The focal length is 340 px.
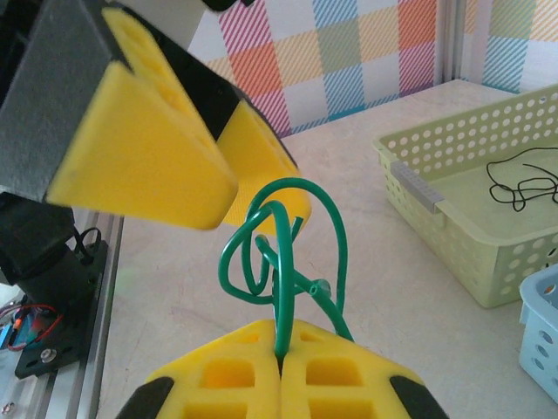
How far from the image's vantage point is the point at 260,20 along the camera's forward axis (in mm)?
603

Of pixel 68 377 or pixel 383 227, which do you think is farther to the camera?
pixel 383 227

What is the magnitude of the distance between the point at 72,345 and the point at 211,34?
1.692 ft

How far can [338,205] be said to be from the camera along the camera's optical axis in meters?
0.450

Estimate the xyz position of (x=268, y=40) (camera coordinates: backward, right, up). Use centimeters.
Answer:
(-62.4, -1.2, 31.1)

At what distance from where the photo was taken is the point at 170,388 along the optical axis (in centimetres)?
6.1

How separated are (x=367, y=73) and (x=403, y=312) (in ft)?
1.855

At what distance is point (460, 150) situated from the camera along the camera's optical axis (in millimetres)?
424

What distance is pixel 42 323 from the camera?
0.378m

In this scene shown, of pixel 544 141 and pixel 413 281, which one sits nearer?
pixel 413 281

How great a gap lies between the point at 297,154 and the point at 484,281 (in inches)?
15.09

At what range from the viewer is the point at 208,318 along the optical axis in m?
0.345

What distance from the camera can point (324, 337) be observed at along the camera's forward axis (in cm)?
8.0

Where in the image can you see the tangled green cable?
(283, 248)

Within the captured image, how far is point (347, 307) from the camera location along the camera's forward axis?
1.045ft

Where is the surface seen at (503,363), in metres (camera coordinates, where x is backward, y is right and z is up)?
(-0.249, 0.167, -0.112)

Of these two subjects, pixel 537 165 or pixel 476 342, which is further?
pixel 537 165

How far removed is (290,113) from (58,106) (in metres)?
0.664
